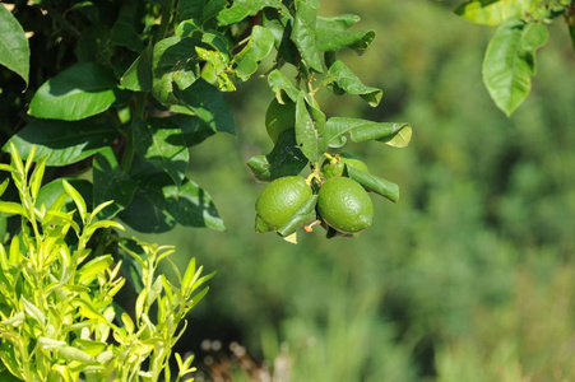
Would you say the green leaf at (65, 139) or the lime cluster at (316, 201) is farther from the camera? green leaf
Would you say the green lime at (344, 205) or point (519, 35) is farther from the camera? point (519, 35)
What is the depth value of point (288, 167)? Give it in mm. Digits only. 974
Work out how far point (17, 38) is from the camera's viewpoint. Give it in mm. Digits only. 1008
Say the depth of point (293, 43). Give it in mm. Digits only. 958
